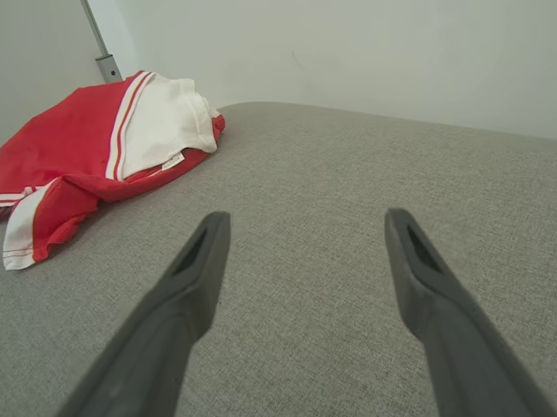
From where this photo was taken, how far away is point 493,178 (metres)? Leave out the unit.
0.28
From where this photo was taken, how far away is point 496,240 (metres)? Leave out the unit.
0.23
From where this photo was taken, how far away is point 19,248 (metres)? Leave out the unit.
0.34
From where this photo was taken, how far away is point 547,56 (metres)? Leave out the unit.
0.42
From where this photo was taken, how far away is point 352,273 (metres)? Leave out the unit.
0.23
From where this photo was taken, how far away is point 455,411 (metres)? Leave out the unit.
0.06
